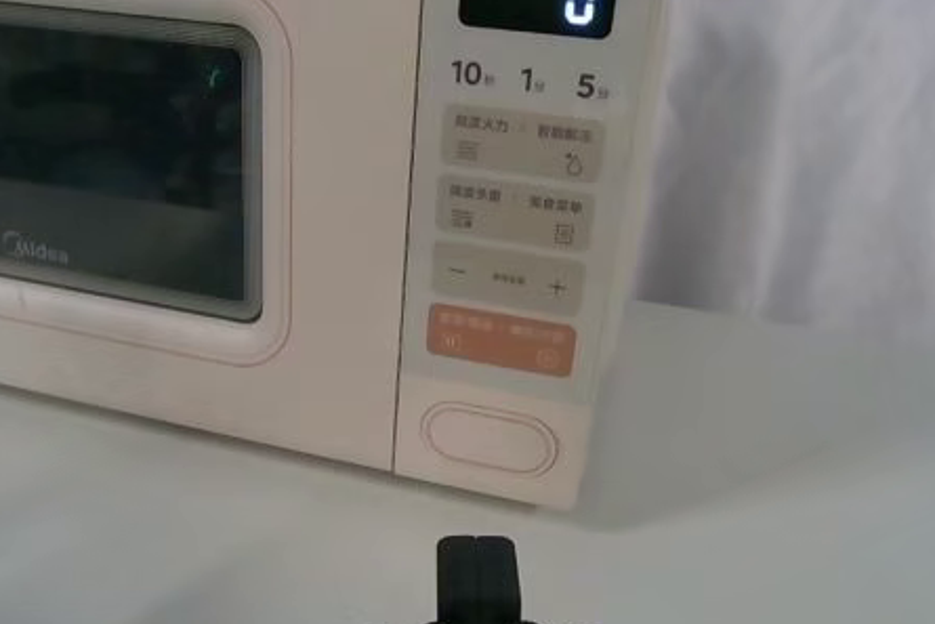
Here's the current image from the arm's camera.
longest dimension the button at <490, 433>
The longest measurement of the button at <490, 433> is around 2.2 in.

